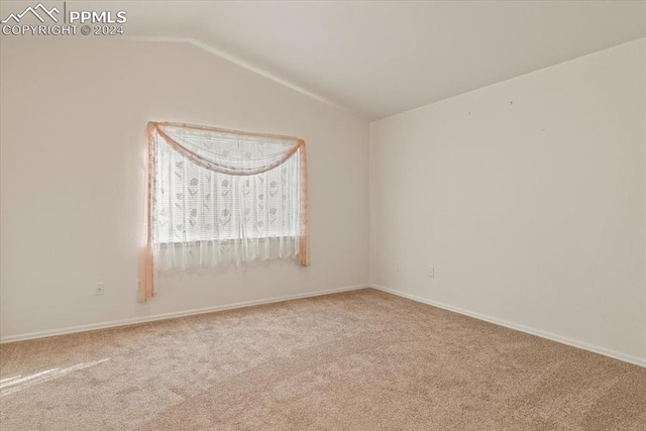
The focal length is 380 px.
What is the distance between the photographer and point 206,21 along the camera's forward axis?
347cm

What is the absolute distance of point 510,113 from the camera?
3.43 meters

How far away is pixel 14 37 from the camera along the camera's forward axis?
3.15 meters

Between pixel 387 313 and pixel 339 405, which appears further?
pixel 387 313

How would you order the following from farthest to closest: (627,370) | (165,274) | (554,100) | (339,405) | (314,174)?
(314,174) > (165,274) > (554,100) > (627,370) > (339,405)

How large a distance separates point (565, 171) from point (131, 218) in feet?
12.6

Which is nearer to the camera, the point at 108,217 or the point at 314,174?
the point at 108,217

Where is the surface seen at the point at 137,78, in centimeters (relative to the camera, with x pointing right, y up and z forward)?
(-179, 133, 363)

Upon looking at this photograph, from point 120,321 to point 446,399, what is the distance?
9.76ft

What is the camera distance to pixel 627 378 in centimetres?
241

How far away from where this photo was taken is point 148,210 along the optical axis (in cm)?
363

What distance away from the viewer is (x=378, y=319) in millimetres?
3686

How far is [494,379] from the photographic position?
2.38 m

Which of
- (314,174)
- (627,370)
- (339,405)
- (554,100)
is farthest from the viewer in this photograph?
(314,174)

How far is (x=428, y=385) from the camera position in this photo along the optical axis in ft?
7.58

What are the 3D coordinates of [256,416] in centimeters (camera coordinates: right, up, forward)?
(-35, -105, 197)

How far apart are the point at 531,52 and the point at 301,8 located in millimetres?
1849

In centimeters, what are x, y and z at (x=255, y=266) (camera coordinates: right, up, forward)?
(-76, -59, 428)

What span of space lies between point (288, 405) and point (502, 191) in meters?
2.67

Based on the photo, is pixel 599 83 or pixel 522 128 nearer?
pixel 599 83

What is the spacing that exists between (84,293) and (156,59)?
2336 mm

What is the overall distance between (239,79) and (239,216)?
152 centimetres

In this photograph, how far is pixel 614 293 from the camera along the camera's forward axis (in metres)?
2.76
